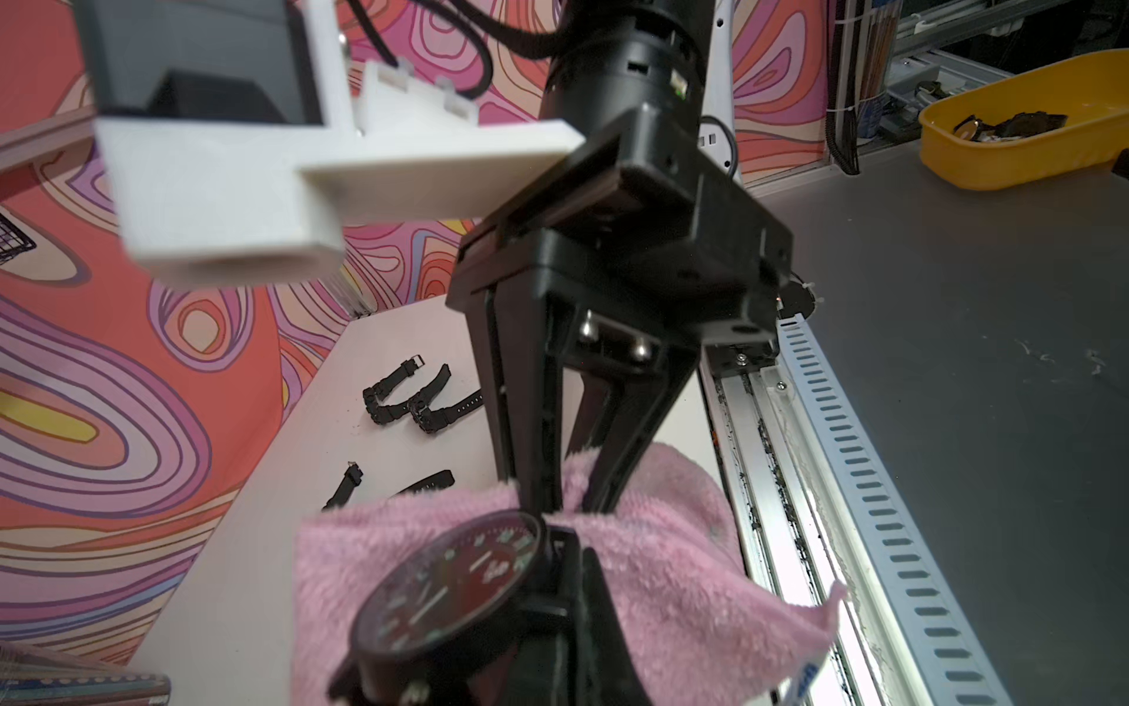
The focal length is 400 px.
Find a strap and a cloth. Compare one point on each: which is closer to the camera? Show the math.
Strap: at (374, 393), depth ≈ 58.8 cm
Cloth: at (719, 640), depth ≈ 10.4 cm
Depths: 10.4 < 58.8
Answer: cloth
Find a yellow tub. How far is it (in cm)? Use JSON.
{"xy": [974, 165], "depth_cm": 48.4}
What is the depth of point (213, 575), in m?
0.515
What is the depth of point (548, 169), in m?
0.101
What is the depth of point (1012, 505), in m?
0.291
